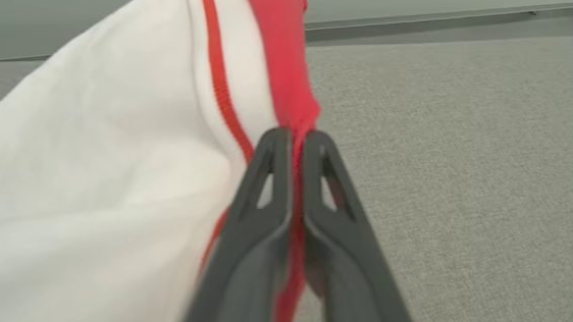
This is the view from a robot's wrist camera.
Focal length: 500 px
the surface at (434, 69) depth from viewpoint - 0.46 metres
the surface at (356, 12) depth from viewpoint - 0.83 metres
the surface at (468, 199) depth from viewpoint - 0.38 metres
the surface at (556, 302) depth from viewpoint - 0.36 metres
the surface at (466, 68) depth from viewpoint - 0.47 metres
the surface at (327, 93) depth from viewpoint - 0.41 metres
